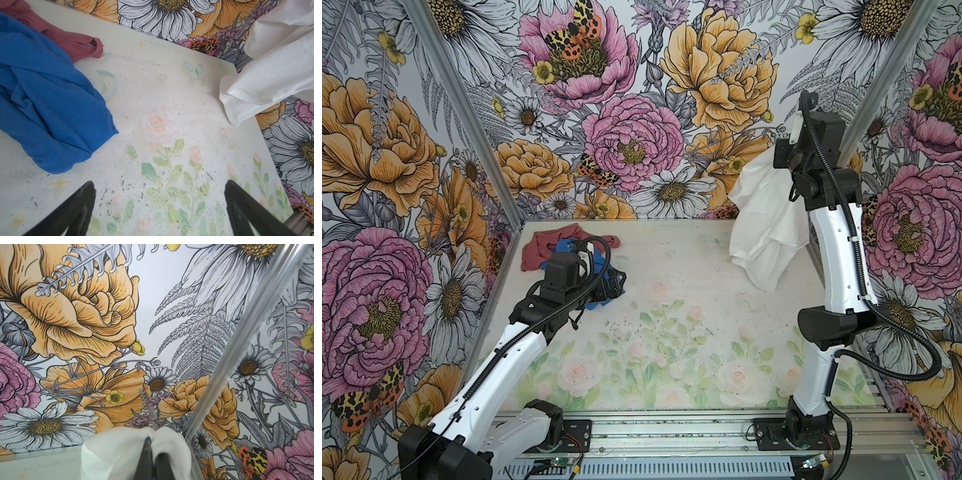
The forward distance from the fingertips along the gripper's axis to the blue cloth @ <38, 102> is 0.14 m.
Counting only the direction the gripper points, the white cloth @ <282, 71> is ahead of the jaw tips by 0.30 m.
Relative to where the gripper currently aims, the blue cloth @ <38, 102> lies 0.20 m left and 0.01 m up.
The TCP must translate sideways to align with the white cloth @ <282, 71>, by 0.33 m right.
